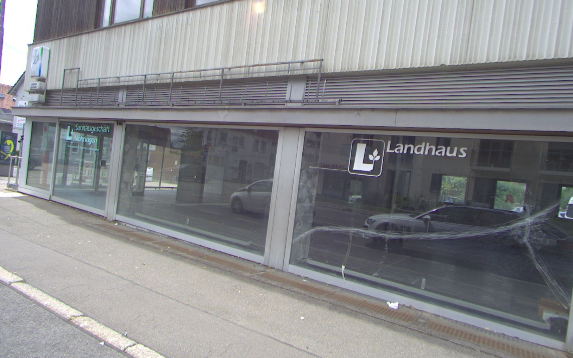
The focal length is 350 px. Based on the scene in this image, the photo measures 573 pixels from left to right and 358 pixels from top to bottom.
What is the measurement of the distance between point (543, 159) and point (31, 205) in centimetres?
1647

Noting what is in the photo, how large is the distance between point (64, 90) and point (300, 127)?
7822 millimetres

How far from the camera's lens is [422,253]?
27.5 feet

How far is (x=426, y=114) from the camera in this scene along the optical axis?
4249 mm

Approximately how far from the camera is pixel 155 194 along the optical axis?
15.0 meters

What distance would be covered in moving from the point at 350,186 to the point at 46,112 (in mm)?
12893

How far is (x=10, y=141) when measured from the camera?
21350 millimetres

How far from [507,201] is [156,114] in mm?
12771

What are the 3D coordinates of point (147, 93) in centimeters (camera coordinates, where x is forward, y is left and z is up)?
(779, 308, 183)

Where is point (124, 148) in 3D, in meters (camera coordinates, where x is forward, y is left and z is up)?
(8.22, 3.81, 0.68)

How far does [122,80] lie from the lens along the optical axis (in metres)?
8.13

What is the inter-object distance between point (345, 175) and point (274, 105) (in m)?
12.5

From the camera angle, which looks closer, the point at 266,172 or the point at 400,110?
the point at 400,110

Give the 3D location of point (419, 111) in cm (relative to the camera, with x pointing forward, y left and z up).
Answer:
(430, -164, 80)

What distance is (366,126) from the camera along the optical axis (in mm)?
4642

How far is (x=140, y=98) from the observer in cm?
791

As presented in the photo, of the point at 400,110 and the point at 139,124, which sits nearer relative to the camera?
the point at 400,110

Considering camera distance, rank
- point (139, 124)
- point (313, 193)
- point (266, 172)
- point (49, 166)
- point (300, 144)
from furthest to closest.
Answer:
point (266, 172) → point (49, 166) → point (139, 124) → point (313, 193) → point (300, 144)

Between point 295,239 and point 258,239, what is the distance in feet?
6.85

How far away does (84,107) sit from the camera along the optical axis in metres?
8.59

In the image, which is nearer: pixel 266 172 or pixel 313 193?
pixel 313 193

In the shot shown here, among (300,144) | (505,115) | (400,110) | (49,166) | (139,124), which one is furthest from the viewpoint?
(49,166)

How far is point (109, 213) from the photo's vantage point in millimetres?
8368
